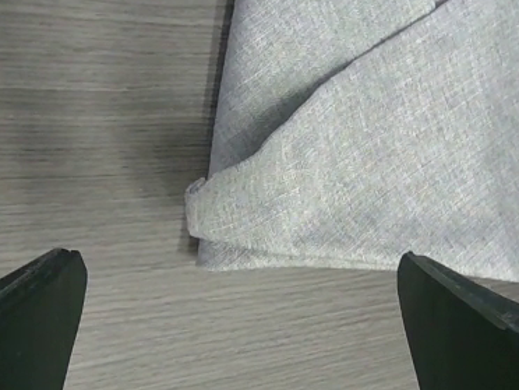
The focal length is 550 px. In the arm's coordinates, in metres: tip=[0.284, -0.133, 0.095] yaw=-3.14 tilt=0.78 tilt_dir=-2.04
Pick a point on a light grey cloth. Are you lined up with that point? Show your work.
Light grey cloth: pixel (438, 9)
Spot straight below the gripper: (157, 205)
Error right in the image ≈ 0.135 m
Error up in the image ≈ 0.084 m
Image right, in the arm's axes = (cos(yaw), sin(yaw)) = (cos(-3.14), sin(-3.14)) = (-1.000, -0.002)
Image up, in the arm's axes = (-sin(yaw), cos(yaw)) = (0.002, -1.000)
Move = error right · image right + error up · image up = 0.135 · (-1.000, -0.002) + 0.084 · (0.002, -1.000) = (-0.135, -0.084) m
Target = tip + move = (0.284, -0.133) + (-0.135, -0.084) = (0.149, -0.217) m
Length of the move = √((-0.135)² + (-0.084)²) = 0.159 m
Lined up (within 0.02 m)? 0.159 ≥ 0.02, so no
